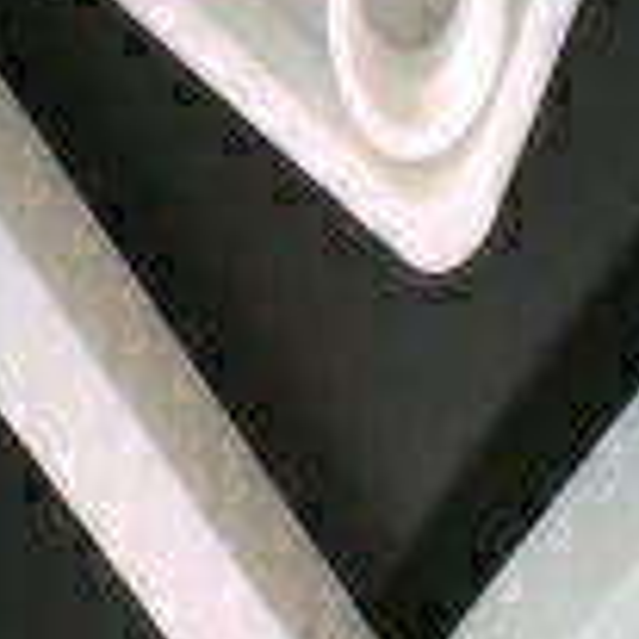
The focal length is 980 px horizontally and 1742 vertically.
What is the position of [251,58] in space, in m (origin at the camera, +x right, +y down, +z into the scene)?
(-0.013, -0.028, 0.188)

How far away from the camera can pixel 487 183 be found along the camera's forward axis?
19.2 cm

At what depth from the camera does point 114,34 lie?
21.6 cm

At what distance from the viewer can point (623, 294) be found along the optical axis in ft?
0.759

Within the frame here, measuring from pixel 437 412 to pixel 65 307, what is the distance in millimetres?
91

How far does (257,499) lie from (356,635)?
3.5cm

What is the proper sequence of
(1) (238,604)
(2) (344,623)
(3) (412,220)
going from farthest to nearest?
1. (2) (344,623)
2. (1) (238,604)
3. (3) (412,220)

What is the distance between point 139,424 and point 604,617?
0.349 ft

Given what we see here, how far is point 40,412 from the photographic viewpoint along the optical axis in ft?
0.681

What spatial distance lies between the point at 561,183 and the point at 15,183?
12.0 cm

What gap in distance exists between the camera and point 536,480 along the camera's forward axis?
0.244 metres

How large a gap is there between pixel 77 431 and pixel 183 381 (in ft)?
0.090

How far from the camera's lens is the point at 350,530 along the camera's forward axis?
0.248 metres

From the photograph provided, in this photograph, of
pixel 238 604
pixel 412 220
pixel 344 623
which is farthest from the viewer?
pixel 344 623

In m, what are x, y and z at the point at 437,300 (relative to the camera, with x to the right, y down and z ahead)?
(0.028, -0.002, 0.232)

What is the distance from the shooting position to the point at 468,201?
0.633 ft

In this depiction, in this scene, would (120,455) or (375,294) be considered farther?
(375,294)

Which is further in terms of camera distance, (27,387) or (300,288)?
(300,288)

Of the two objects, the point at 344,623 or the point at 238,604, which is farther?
the point at 344,623

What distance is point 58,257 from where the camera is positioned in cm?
20.8

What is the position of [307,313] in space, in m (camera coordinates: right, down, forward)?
(-0.003, -0.001, 0.233)

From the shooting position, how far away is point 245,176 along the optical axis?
22.4 centimetres

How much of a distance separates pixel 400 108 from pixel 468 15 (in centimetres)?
1.6
